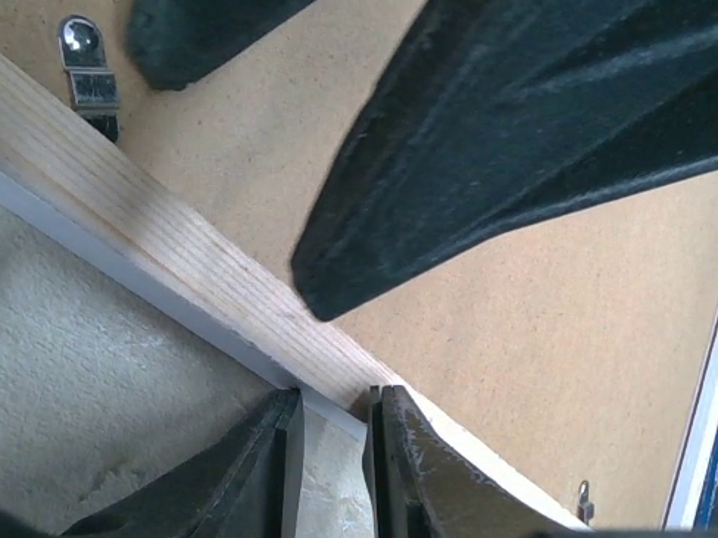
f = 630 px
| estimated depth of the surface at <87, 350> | 121 mm |
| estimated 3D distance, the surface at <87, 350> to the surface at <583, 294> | 183 mm |
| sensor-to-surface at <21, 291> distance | 113 mm |
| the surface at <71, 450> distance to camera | 119 mm |
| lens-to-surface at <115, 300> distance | 125 mm |
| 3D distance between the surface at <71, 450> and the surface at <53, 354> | 19 mm |
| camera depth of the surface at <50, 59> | 109 mm |
